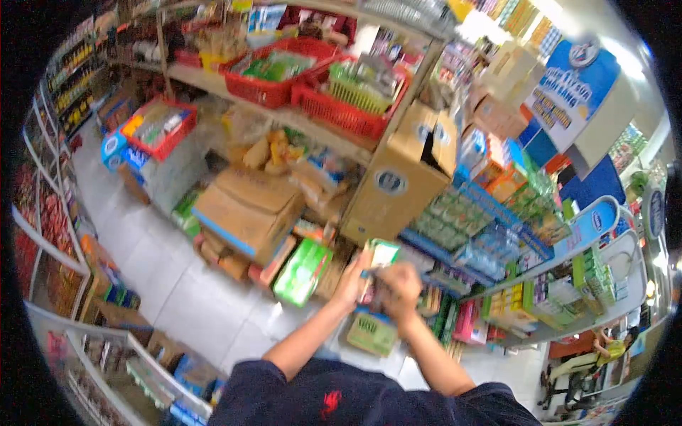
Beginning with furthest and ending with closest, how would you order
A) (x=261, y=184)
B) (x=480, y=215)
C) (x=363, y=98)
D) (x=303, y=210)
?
(x=303, y=210) → (x=261, y=184) → (x=363, y=98) → (x=480, y=215)

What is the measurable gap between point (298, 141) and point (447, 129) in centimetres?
66.9

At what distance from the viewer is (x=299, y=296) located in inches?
32.75

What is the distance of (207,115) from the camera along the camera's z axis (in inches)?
32.91

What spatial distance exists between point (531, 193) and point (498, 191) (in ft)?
0.288

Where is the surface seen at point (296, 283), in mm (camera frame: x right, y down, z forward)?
(-206, 280, 843)

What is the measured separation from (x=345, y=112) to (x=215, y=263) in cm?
88.7

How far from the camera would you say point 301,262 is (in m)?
0.854

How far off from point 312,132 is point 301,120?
6.1cm

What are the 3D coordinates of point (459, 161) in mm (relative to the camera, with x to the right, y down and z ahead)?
(285, -136, 493)

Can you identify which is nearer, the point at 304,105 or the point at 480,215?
the point at 480,215

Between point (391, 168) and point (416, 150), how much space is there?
7.6cm

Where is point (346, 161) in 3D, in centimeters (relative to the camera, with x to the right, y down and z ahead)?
(-0.3, -19.8, 80.0)

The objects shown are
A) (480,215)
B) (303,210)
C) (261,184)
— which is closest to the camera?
(480,215)

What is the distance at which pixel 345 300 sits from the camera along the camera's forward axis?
0.351 m

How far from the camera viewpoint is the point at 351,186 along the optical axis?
830mm

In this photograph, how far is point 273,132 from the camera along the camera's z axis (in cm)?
95.5

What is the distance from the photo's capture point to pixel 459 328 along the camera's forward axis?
969 millimetres

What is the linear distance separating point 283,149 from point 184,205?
2.163 feet

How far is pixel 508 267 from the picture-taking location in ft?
2.804

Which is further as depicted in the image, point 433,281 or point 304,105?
point 433,281

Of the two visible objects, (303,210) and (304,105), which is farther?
(303,210)

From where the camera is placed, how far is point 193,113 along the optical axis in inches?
29.61
